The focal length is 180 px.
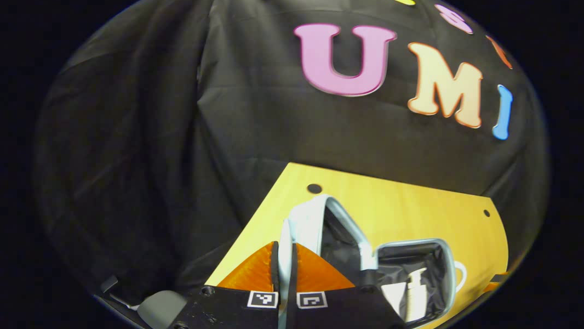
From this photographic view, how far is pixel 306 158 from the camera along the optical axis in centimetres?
74.2

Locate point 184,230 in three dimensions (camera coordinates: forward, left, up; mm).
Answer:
(627, 482, -330)

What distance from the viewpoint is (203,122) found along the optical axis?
664mm

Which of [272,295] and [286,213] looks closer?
[272,295]

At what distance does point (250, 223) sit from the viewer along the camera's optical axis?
438 mm

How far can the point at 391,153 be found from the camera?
595 mm

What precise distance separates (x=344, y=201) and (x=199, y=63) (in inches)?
33.32

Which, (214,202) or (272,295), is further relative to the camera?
(214,202)

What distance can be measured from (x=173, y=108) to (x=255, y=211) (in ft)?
2.216

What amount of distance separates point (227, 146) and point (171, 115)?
292mm

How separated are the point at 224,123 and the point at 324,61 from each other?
0.478m

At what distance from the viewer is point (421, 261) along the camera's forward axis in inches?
11.38

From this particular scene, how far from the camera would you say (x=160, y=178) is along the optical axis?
0.528 m

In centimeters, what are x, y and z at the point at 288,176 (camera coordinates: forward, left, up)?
(64.9, 1.1, -5.2)

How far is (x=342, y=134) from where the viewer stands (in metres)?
0.623

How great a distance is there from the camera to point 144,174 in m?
0.468

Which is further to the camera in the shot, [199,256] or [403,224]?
[199,256]
